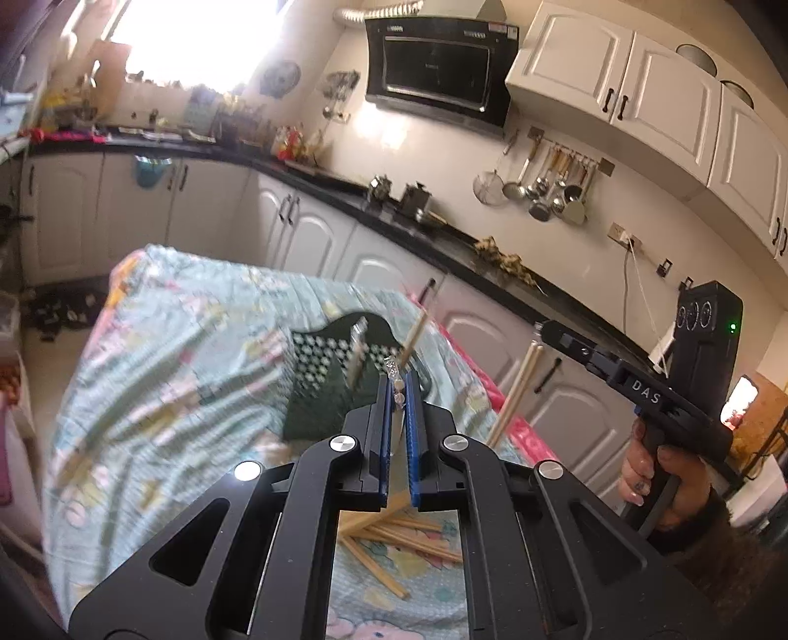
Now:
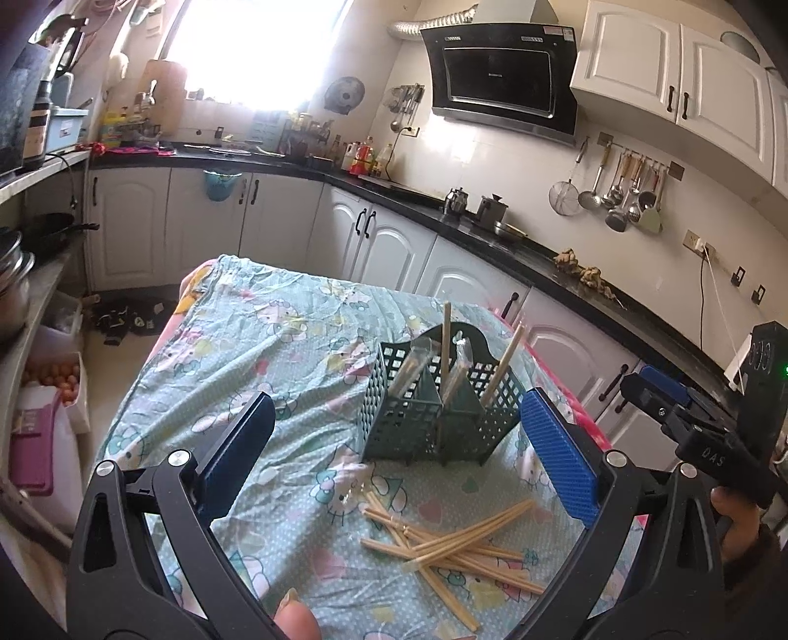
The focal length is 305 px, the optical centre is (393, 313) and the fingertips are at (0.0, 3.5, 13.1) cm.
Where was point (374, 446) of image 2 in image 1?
[289, 427]
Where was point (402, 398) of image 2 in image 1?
[312, 382]
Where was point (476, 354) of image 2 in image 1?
[381, 339]
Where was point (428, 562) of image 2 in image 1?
[348, 533]
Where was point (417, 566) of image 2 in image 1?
[339, 536]
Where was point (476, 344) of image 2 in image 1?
[381, 330]
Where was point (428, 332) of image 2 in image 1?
[342, 318]
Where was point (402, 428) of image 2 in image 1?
[313, 410]
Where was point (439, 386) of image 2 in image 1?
[346, 370]
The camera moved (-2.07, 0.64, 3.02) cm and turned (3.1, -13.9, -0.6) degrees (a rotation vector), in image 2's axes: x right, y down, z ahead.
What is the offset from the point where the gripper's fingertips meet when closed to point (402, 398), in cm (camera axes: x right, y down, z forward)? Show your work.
Match in image 1: (312, 382)
Lens distortion: too large to triangulate
Depth ~ 27.7 cm
Right of the camera ~ 0.8 cm
Down from the camera ~ 7.9 cm
Offset = (right, down, depth) - fingertips = (0.8, 7.9, 27.7) - (0.0, 3.5, 13.1) = (0.8, 4.4, 14.6) cm
Is that point where the fingertips would close? no
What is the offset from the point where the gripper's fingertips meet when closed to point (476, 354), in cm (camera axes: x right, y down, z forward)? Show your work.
Match in image 1: (381, 339)
Lens distortion: too large to triangulate
Depth ~ 35.6 cm
Right of the camera ~ 10.0 cm
Down from the camera ~ 4.9 cm
Offset = (right, down, depth) - fingertips = (10.0, 4.9, 35.6) - (0.0, 3.5, 13.1) = (10.0, 1.4, 22.5) cm
Is that point where the fingertips would close? no
